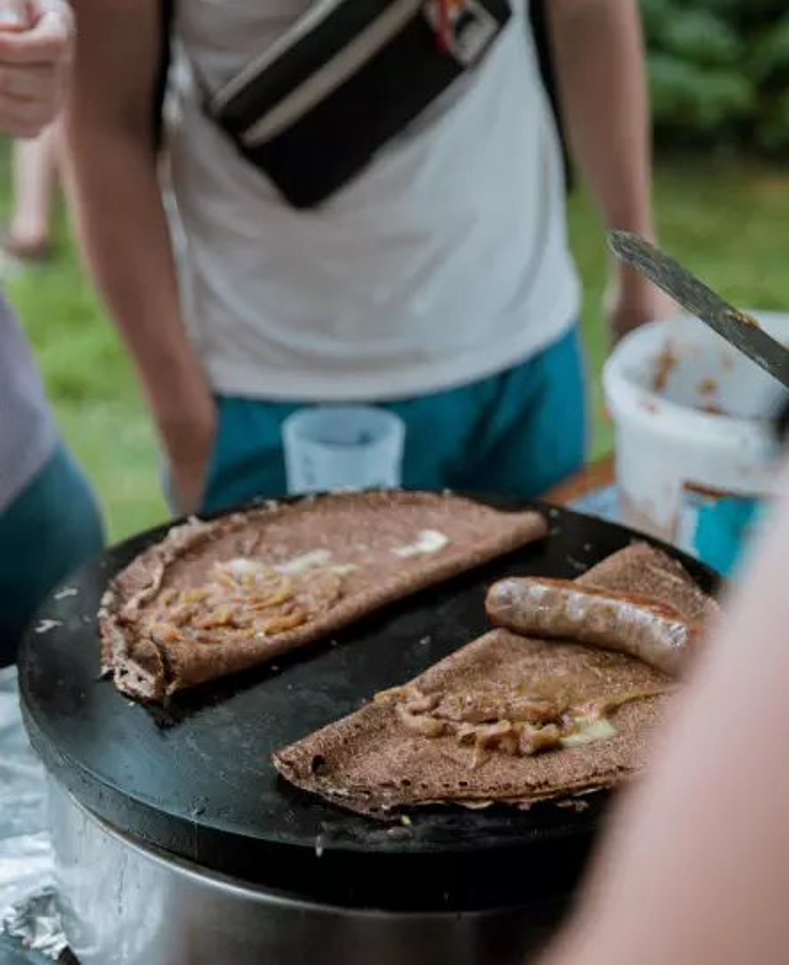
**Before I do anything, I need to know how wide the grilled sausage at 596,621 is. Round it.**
Close to 3 centimeters.

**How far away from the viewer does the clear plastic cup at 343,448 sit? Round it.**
Depth: 142 centimeters.

